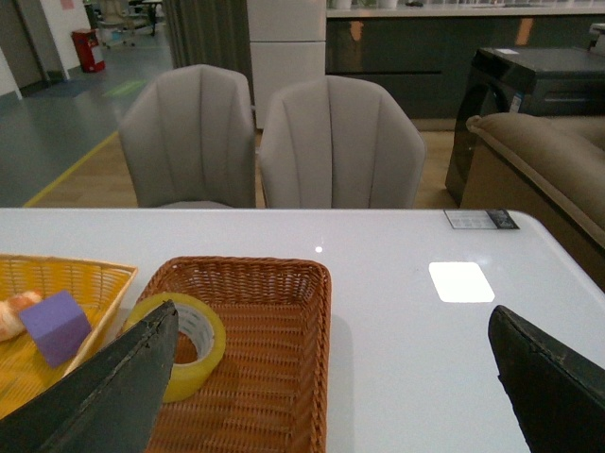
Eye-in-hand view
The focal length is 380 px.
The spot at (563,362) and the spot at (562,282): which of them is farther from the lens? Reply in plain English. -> The spot at (562,282), it's more distant.
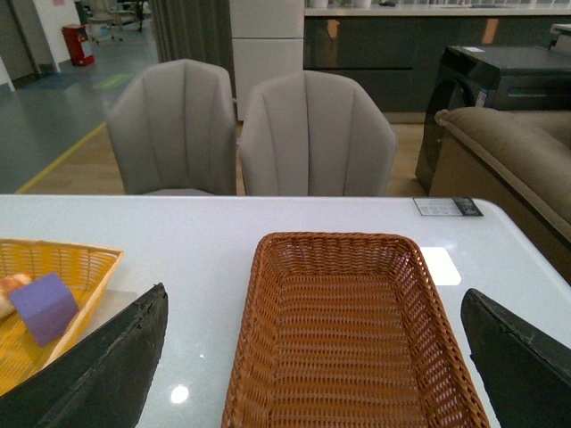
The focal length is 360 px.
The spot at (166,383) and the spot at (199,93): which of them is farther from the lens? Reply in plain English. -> The spot at (199,93), it's more distant.
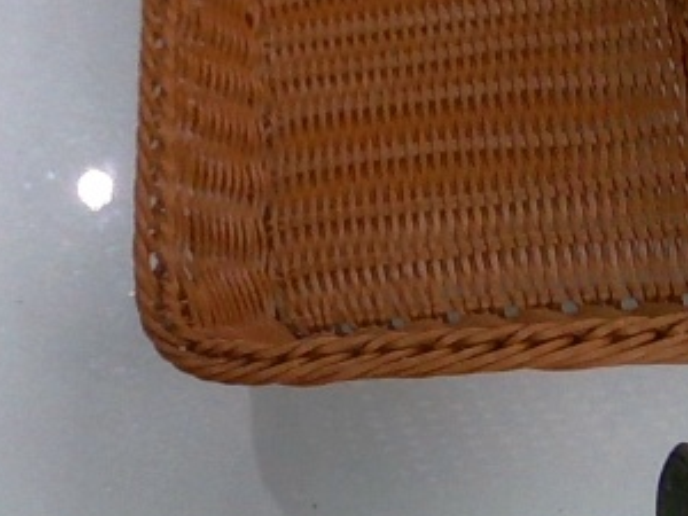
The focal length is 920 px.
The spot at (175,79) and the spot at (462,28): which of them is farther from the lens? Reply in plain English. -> The spot at (462,28), it's more distant.
